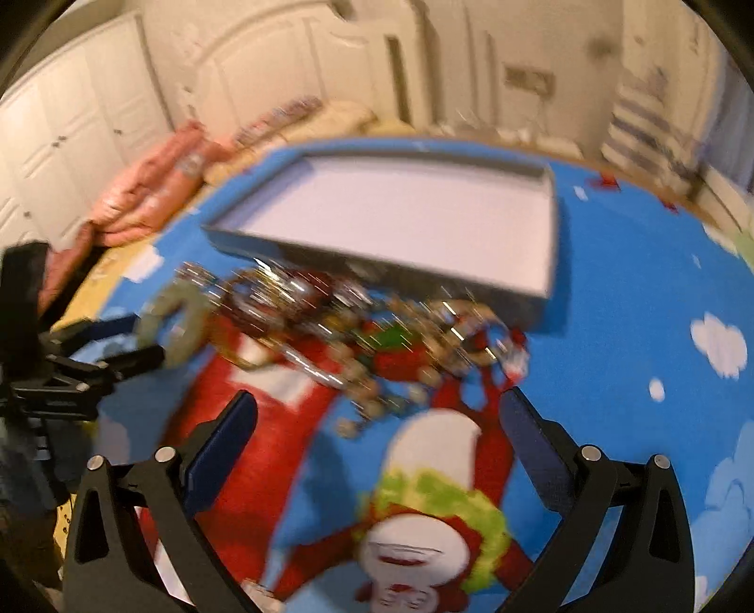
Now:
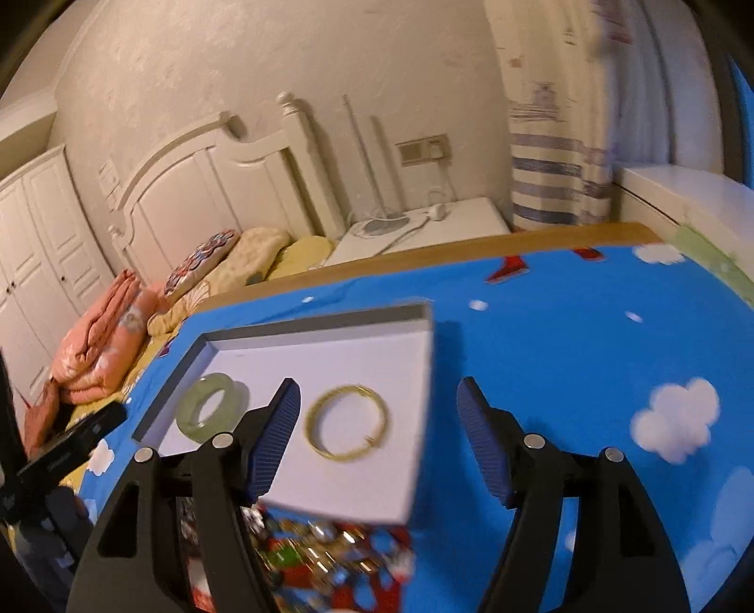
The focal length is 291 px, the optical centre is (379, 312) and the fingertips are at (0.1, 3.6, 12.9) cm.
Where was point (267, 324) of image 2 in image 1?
[383, 150]
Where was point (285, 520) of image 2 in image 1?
[394, 301]
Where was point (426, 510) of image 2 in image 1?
[541, 319]
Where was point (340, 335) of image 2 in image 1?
[459, 174]
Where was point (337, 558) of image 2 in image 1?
[451, 345]
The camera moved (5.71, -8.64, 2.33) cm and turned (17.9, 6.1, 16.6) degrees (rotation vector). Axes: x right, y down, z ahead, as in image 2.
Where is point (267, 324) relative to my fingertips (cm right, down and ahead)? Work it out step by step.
Same point in image 1: (383, 150)
Lens distortion: too large to triangulate
Depth by eye ~ 29.3 cm
Right of the camera ~ -11.9 cm
Down from the camera ~ 1.3 cm
Offset = (right, down, depth) - fingertips = (-11.9, 1.3, 29.3) - (0.1, 3.6, 12.9) = (-12.0, -2.3, 16.4) cm
Between the fingers? no
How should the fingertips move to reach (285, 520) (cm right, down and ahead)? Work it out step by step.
Same point in image 1: (394, 301)
Lens distortion: too large to triangulate
Depth by eye ~ 14.5 cm
Right of the camera ~ -6.1 cm
Down from the camera ~ 13.4 cm
Offset = (right, down, depth) - fingertips = (-6.1, 13.4, 14.5) - (0.1, 3.6, 12.9) = (-6.2, 9.8, 1.6) cm
Between the fingers? no
